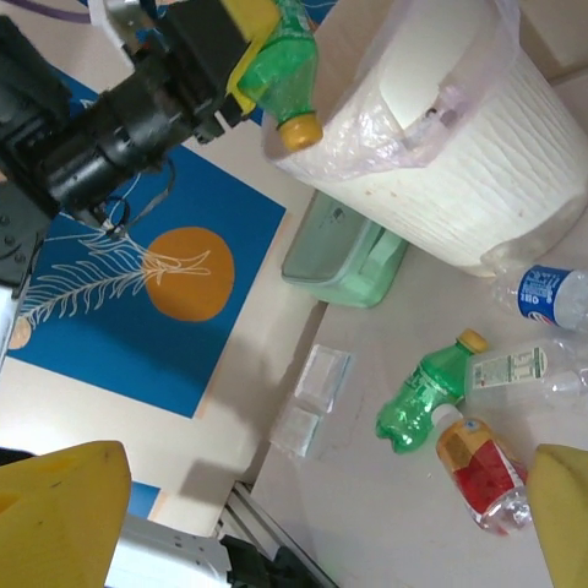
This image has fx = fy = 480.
Suppose the red-printed bottle near (489, 477) is moved to where the yellow cap near (301, 131) now sits. Which way does it go in the image, right or left?
[A] left
[B] right
A
Suppose the image were accidentally flipped horizontally. Would the red-printed bottle near (489, 477) then show up to the left or right of the yellow cap near (301, 131)?
[A] left
[B] right
A
In a Cartesian frame with y pointing up over the image, would subtracting the y of the yellow cap near (301, 131) from the y of the red-printed bottle near (489, 477) give a negative or positive number?
[A] positive
[B] negative
B
